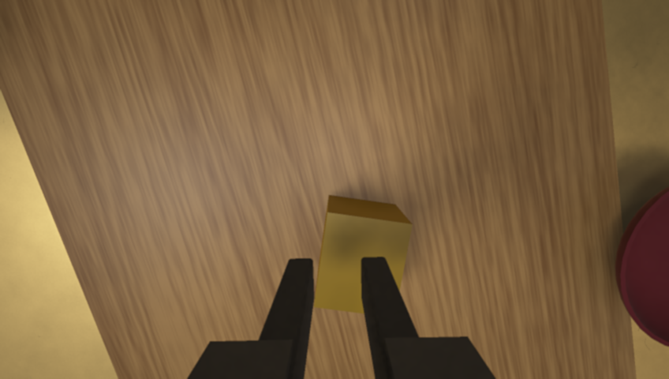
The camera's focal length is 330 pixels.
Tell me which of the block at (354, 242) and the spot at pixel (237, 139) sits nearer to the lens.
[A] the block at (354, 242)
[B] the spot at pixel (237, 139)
A
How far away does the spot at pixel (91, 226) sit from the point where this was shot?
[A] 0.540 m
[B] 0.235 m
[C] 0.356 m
B
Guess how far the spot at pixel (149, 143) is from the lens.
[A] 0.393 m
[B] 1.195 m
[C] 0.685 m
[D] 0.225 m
D
